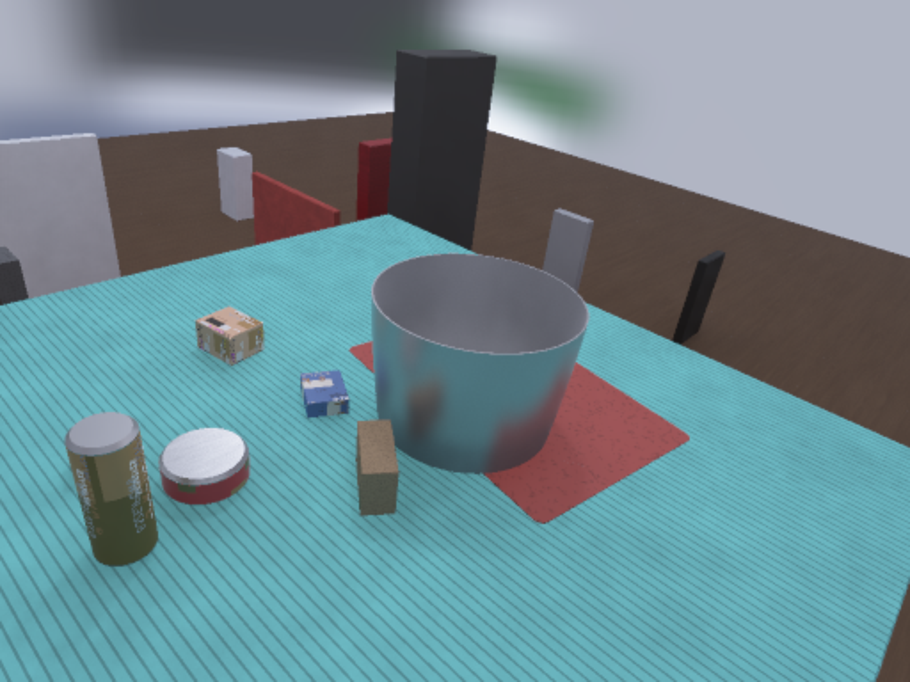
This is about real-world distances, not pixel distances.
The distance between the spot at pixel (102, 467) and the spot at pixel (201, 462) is 13.6 centimeters.
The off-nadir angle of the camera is 60°.
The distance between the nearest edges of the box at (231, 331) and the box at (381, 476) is 24.6 centimeters.
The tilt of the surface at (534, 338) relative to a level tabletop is 85°.
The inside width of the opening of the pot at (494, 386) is 24.0 centimeters.
